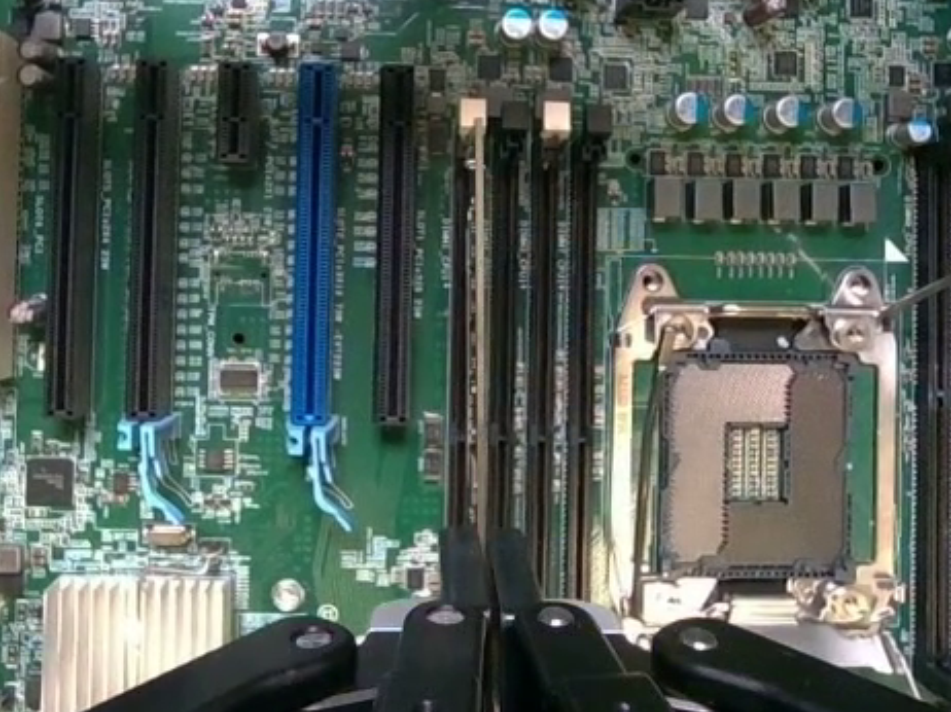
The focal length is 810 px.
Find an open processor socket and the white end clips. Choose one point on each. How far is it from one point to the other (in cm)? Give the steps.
Open processor socket: at (758, 457), depth ≈ 21.2 cm
White end clips: at (476, 116), depth ≈ 19.5 cm
Difference in the image plane ≈ 11.5 cm
Depth difference = 21.2 − 19.5 = 1.7 cm
Straight-line distance = √(difference in the image plane² + depth difference²) = √(11.5² + 1.7²) = 11.6 cm
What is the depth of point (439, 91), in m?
0.213
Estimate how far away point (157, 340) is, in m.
0.206
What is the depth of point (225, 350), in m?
0.210
